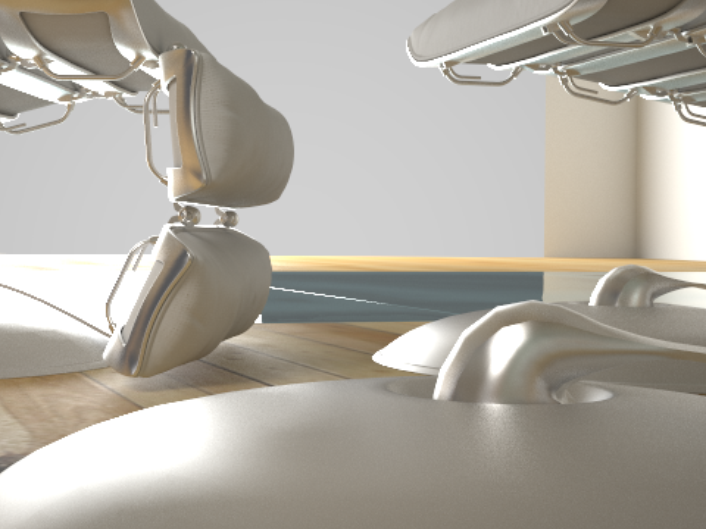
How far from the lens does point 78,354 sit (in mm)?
1317

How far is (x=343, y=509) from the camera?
0.47 metres

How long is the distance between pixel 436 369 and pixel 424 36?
0.50 m

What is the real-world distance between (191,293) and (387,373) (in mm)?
271

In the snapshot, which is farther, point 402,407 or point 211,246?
point 211,246

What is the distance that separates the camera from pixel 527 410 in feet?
1.90

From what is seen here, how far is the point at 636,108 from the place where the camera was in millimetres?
8217

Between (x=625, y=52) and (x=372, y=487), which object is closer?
(x=372, y=487)

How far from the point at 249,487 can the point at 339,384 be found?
190mm

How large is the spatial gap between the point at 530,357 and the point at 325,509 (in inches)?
7.0

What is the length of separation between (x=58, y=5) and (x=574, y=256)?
714 cm

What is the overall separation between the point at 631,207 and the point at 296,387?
7.74 meters

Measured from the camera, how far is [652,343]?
0.62m

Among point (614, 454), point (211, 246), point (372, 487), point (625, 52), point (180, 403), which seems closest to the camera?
point (372, 487)

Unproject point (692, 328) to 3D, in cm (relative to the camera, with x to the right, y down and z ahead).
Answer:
(34, 6, 132)

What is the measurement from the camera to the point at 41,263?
508cm

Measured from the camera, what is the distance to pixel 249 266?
56.2 inches

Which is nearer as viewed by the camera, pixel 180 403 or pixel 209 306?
pixel 180 403

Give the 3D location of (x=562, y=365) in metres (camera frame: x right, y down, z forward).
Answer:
(0.10, 0.05, 0.62)

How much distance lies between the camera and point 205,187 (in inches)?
44.2

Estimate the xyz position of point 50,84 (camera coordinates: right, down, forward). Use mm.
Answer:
(-335, -200, 1425)

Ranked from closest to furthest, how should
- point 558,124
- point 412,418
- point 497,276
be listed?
point 412,418, point 497,276, point 558,124

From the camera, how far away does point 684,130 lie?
7.78 m
